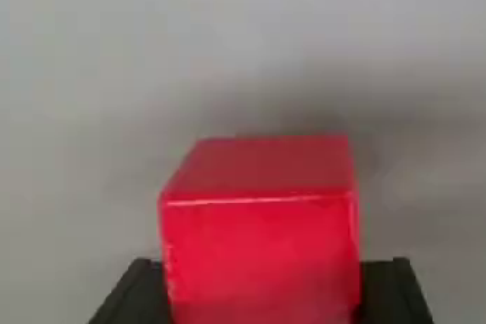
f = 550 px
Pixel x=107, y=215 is 0.0 cm above the work surface.
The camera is 19.3 cm above the work surface.
